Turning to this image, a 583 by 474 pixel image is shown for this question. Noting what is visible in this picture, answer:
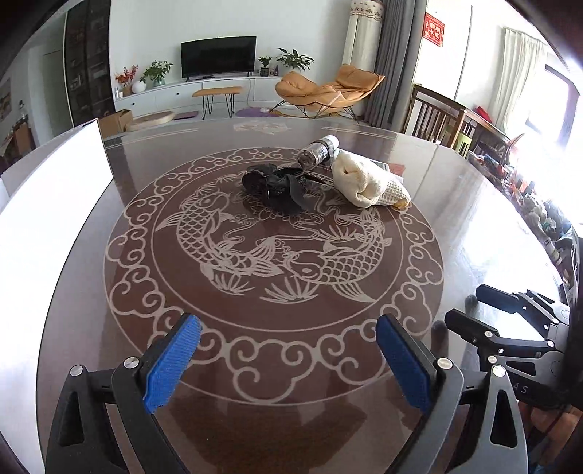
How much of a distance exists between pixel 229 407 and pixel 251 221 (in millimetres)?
157

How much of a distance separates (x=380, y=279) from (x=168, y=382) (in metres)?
0.170

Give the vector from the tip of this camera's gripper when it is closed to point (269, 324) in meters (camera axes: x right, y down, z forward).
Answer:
(-0.010, 0.013, 0.014)

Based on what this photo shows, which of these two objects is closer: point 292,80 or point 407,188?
point 407,188

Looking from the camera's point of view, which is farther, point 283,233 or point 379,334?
point 283,233

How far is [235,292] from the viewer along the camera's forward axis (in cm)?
15.8

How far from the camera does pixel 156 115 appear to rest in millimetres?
1924

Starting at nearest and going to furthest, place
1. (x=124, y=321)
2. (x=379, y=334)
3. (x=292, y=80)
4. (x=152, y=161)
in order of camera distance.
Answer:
(x=379, y=334), (x=124, y=321), (x=152, y=161), (x=292, y=80)

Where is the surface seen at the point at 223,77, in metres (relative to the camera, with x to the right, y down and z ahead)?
(-0.703, -1.995, 1.919)

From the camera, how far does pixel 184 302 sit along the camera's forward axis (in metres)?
0.146

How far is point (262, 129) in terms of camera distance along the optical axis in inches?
14.88

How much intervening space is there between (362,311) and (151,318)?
6.09 inches

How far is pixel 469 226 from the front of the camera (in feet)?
0.841

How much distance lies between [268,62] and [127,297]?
113.04 inches

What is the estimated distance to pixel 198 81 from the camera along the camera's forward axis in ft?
6.050

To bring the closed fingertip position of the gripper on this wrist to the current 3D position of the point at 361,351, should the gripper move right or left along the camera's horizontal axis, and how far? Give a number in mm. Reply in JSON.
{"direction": "right", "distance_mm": 52}

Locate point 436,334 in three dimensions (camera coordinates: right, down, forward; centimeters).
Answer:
(12.5, 6.8, 14.5)

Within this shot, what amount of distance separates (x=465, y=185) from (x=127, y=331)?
60.6 centimetres

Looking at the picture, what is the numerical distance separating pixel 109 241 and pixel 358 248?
246 mm

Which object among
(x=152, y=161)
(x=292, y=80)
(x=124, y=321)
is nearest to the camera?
(x=124, y=321)

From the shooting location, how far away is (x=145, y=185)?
23.8cm

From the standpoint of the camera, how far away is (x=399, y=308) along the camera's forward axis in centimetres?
16.0

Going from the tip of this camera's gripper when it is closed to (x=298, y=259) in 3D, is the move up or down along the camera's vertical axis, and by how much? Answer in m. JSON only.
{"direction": "up", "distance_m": 0.029}

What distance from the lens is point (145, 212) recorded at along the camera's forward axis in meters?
0.205

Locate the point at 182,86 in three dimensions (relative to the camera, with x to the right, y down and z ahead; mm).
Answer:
(-1180, -1888, 1838)

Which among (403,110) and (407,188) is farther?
(403,110)

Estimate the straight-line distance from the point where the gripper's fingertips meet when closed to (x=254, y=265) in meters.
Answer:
0.056
